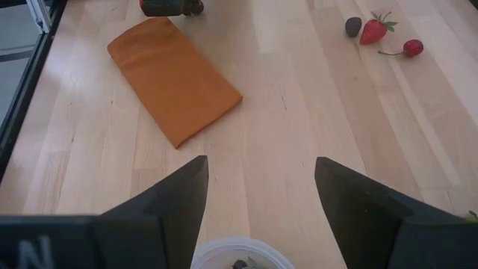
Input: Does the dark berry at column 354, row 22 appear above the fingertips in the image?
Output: Yes.
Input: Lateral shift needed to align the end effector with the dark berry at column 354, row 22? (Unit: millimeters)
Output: 161 mm right.
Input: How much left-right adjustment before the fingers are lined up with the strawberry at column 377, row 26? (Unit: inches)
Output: 7.3 in right.
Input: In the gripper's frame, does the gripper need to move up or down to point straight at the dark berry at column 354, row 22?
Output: Up.
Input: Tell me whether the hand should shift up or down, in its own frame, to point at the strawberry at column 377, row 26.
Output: Up.
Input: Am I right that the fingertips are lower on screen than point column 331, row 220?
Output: No.
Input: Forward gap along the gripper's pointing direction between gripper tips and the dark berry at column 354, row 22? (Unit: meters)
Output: 0.302 m.
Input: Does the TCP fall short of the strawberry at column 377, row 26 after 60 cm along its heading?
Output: No.
